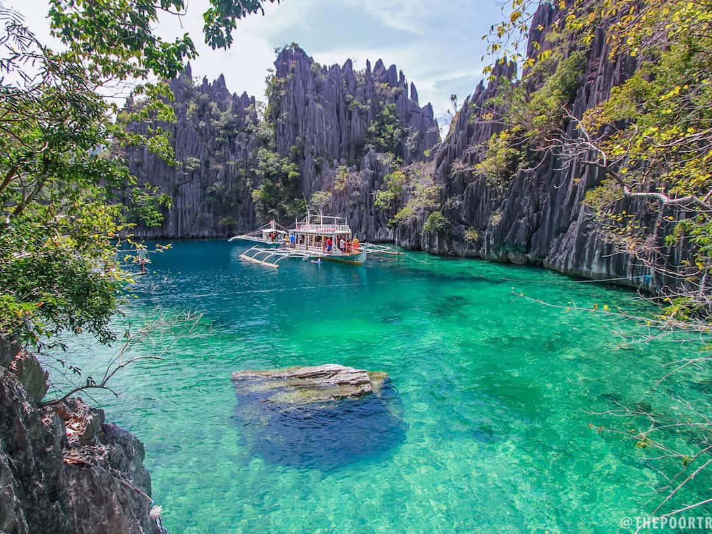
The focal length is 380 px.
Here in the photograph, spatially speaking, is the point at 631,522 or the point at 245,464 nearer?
the point at 631,522

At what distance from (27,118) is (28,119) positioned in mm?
164

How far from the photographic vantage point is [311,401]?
901 centimetres

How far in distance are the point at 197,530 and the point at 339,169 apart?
5324cm

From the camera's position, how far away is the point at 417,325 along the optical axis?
15.2 m

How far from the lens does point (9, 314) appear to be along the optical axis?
15.2 feet

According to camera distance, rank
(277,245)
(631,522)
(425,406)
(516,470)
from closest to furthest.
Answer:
(631,522)
(516,470)
(425,406)
(277,245)

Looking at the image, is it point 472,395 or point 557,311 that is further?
point 557,311

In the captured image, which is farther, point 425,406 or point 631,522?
point 425,406

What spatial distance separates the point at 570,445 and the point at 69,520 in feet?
25.4

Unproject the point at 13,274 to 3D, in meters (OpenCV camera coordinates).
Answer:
(-4.74, 0.10, 5.43)

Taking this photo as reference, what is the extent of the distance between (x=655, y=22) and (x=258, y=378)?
1164cm

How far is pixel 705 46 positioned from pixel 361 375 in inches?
371

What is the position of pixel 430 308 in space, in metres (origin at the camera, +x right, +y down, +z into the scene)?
(3.49, 1.93, 17.80)

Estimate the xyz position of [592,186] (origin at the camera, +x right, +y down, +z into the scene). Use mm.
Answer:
(13489, -4588, 21613)

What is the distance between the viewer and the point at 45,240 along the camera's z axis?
572 cm

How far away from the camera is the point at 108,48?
18.8ft

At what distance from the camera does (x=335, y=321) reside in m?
16.1

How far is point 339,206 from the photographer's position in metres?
54.9

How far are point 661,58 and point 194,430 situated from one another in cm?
1711

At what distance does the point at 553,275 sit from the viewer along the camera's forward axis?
23.5 meters

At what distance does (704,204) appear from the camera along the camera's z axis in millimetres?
3335

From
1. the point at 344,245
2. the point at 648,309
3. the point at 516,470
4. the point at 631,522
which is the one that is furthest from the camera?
the point at 344,245
